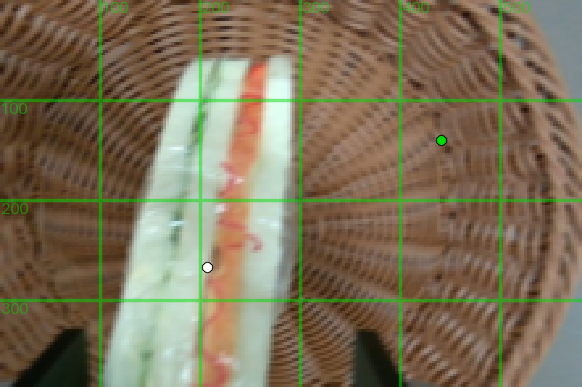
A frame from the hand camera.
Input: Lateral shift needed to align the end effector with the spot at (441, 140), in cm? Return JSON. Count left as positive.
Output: {"left_cm": -10.3}
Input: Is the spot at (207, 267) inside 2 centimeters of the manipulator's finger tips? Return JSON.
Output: {"answer": false}
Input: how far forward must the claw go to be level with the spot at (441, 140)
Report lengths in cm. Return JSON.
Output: {"answer_cm": 7.0}
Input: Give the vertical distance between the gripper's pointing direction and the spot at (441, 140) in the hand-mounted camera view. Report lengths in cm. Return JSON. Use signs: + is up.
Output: {"up_cm": 6.8}
